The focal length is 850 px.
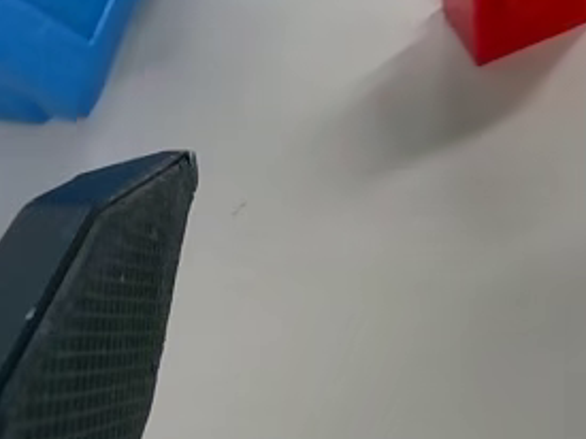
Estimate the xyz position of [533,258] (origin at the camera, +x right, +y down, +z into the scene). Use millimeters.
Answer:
(50, 8, 173)

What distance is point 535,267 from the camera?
17.1 cm

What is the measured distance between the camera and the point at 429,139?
7.65 inches

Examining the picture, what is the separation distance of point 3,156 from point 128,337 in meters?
0.147

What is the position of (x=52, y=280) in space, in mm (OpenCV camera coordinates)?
(-19, 5, 72)

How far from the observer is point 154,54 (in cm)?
22.4

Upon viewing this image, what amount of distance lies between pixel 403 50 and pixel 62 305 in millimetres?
153

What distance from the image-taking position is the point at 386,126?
19.9cm

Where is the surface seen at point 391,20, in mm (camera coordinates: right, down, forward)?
(25, -52, 213)

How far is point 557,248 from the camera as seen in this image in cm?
17.2

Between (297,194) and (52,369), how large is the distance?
0.126 m

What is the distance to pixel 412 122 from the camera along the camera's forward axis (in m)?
0.198

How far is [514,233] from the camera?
0.177 meters

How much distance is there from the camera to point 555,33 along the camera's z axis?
0.644ft

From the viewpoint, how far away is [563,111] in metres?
0.189
